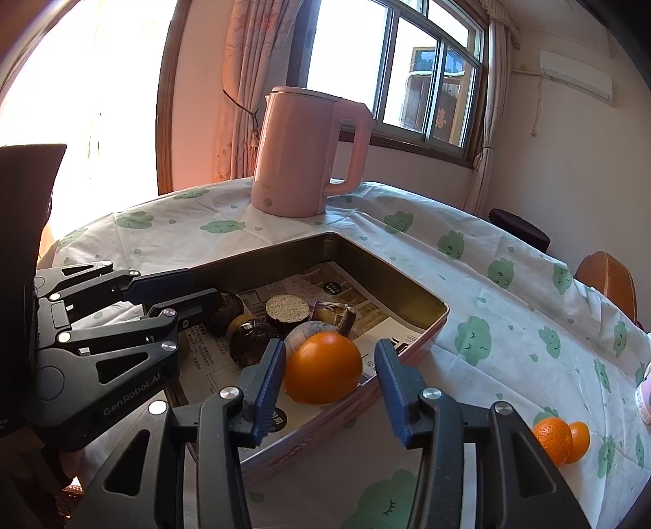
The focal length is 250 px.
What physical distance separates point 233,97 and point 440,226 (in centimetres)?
87.3

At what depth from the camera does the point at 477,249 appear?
0.34 metres

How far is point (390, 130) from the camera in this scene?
1.31m

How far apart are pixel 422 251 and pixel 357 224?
11.5cm

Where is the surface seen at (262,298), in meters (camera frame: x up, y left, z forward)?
(-0.017, 0.062, 0.228)

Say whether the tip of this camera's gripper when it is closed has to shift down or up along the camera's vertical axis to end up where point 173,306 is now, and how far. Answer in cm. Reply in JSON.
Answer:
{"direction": "up", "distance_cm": 2.2}

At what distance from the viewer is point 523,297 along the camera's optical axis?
29.0cm

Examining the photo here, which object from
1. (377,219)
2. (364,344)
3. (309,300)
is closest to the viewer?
(364,344)

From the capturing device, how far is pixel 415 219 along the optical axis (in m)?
0.39

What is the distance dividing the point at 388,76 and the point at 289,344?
62.82 inches

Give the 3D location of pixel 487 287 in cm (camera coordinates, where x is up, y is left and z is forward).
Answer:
(-1.1, -22.4, 30.1)

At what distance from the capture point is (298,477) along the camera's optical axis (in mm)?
108

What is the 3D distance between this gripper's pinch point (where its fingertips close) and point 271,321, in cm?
5.9

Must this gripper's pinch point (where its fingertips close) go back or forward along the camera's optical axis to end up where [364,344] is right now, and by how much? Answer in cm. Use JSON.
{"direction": "forward", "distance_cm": 7.1}

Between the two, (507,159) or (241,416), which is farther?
(507,159)

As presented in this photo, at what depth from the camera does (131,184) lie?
0.75 m

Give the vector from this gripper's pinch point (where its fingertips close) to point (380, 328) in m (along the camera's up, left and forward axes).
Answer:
(-0.006, -0.045, 0.088)

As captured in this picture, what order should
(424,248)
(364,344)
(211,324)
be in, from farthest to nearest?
(424,248)
(364,344)
(211,324)

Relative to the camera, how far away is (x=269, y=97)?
0.32m

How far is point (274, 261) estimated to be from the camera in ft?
0.77

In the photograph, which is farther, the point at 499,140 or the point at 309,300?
the point at 499,140

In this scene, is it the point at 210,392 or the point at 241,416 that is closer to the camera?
the point at 241,416

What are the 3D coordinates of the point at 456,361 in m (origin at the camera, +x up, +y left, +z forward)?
(-0.072, -0.113, 0.191)

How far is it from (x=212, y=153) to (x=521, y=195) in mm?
2458

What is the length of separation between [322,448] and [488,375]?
0.16m

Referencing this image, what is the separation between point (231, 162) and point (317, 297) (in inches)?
32.81

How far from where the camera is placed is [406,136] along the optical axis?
1.41 meters
